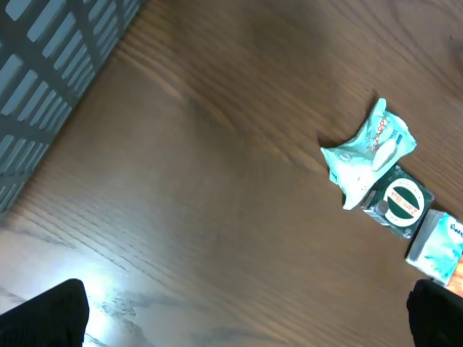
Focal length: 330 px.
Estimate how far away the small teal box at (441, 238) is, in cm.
39.8
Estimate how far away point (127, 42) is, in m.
0.34
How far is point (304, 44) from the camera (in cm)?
38.3
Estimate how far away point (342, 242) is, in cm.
39.3
